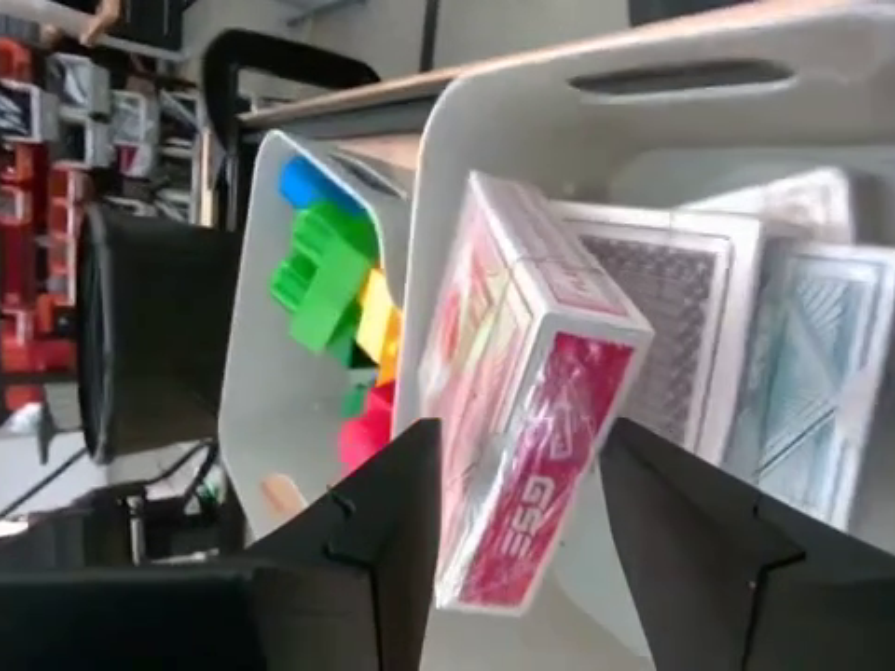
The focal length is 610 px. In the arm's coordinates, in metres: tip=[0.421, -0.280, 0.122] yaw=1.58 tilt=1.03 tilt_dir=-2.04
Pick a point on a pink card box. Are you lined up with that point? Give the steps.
Pink card box: pixel (528, 420)
Where the gripper would land, going straight down: (521, 443)
Gap right in the picture ≈ 0.003 m
Gap up in the picture ≈ 0.005 m
Picture right, in the arm's axes = (cos(yaw), sin(yaw)) = (cos(1.58), sin(1.58)) = (-0.009, 1.000)
Picture up, in the arm's axes = (-sin(yaw), cos(yaw)) = (-1.000, -0.009)
Move = gap right · picture right + gap up · picture up = 0.003 · (-0.009, 1.000) + 0.005 · (-1.000, -0.009) = (-0.005, 0.003) m
New position = tip + move = (0.421, -0.280) + (-0.005, 0.003) = (0.416, -0.277) m
Length of the move = √((-0.005)² + 0.003²) = 0.006 m
Lined up (within 0.02 m)? 0.006 < 0.02, so yes
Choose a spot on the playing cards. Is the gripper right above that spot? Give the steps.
Playing cards: pixel (797, 373)
Where the gripper would land, going straight down: (521, 443)
Gap right in the picture ≈ 0.015 m
Gap up in the picture ≈ 0.013 m
Picture right, in the arm's axes = (cos(yaw), sin(yaw)) = (cos(1.58), sin(1.58)) = (-0.009, 1.000)
Picture up, in the arm's axes = (-sin(yaw), cos(yaw)) = (-1.000, -0.009)
Move = gap right · picture right + gap up · picture up = 0.015 · (-0.009, 1.000) + 0.013 · (-1.000, -0.009) = (-0.013, 0.015) m
New position = tip + move = (0.421, -0.280) + (-0.013, 0.015) = (0.408, -0.265) m
Length of the move = √((-0.013)² + 0.015²) = 0.01985 m
Lined up (within 0.02 m)? 0.01985 < 0.02, so yes
